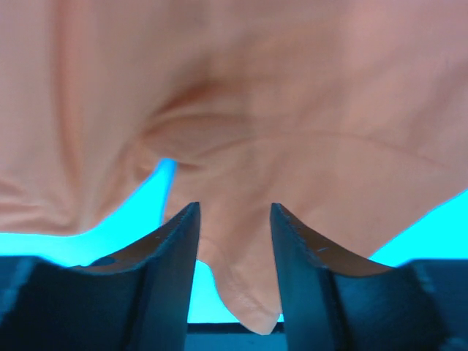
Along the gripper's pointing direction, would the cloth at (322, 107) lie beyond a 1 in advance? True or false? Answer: True.
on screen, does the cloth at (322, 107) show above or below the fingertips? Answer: Above.
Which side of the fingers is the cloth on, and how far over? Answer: 2.4 in to the right.
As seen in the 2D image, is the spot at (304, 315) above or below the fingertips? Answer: Below.
